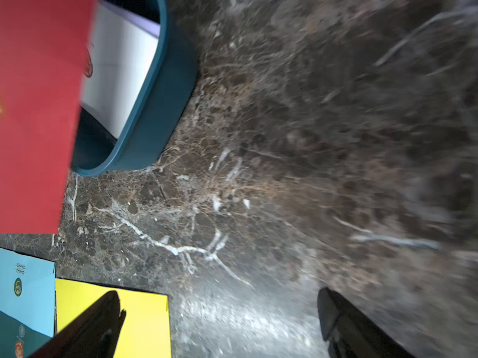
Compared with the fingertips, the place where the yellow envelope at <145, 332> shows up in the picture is lower.
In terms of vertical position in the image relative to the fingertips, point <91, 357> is further down.
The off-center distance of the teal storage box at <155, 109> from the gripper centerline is 6 cm left.
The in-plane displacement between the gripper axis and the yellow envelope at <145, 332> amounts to 9 cm left and 16 cm down.
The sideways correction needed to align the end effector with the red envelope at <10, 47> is 12 cm left.
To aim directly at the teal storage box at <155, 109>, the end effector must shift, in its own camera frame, up.
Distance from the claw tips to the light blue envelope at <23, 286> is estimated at 45 cm.
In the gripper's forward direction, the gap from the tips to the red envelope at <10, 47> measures 7 cm.
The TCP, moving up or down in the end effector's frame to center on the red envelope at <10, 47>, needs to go 10 cm up.
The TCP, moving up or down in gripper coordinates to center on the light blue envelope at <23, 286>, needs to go 22 cm down.
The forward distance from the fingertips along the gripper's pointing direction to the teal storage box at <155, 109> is 12 cm.
